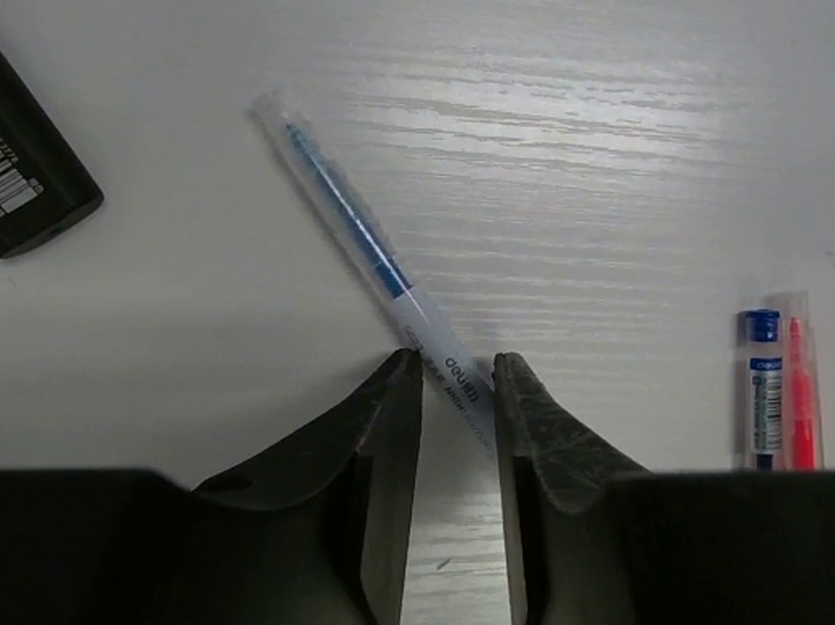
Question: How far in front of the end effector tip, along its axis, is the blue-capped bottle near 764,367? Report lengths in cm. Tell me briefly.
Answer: Approx. 0.7 cm.

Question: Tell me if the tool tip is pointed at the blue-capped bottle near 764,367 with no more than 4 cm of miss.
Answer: no

